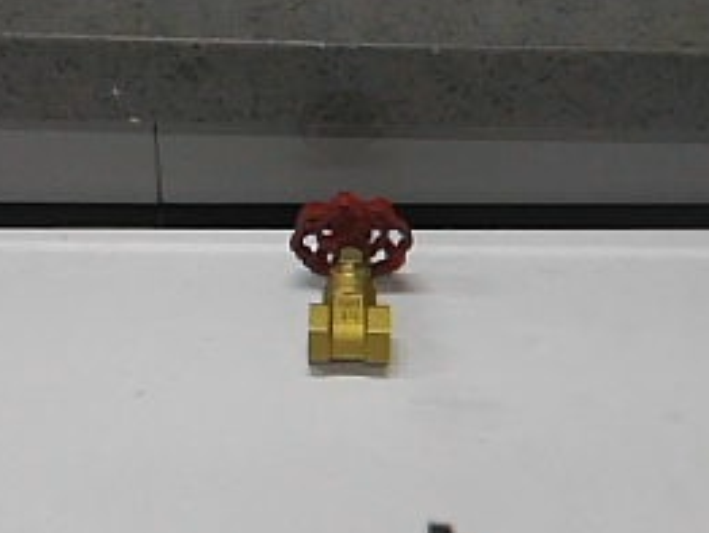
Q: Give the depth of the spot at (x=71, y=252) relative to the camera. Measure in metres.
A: The camera is 0.605 m from the spot at (x=71, y=252).
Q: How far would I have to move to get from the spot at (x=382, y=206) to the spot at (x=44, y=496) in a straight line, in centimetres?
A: Straight line: 18.4 cm.
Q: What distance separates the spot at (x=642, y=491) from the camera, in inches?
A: The depth is 19.2 in.
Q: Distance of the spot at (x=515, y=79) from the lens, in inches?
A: It's about 23.1 in away.
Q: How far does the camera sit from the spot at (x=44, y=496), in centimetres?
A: About 48.1 cm from the camera.
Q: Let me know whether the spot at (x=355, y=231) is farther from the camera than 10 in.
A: Yes.
